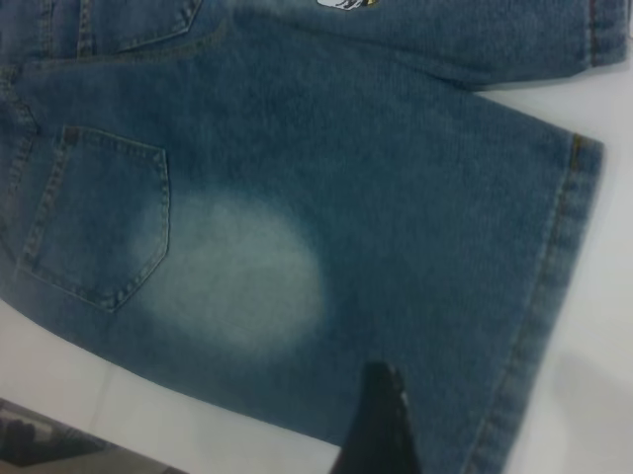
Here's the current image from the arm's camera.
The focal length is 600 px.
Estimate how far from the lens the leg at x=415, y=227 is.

359 mm

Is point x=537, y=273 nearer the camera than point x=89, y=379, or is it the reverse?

point x=537, y=273

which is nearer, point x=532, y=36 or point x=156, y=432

point x=532, y=36

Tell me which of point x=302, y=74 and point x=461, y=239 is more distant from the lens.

point x=302, y=74

